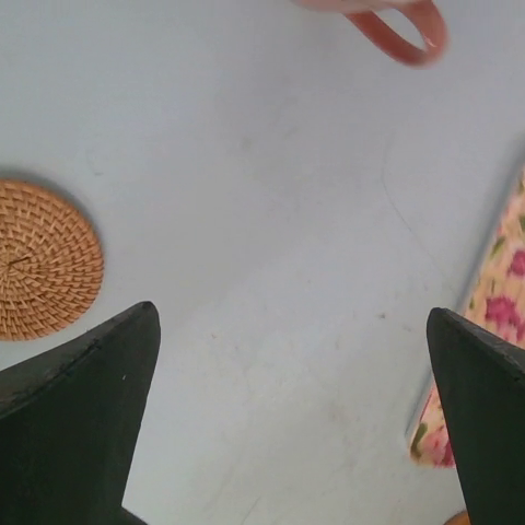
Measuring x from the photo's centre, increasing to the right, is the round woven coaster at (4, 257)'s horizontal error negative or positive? negative
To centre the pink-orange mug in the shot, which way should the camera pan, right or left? right
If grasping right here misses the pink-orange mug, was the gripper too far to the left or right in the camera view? left
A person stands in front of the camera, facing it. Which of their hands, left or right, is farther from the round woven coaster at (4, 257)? left
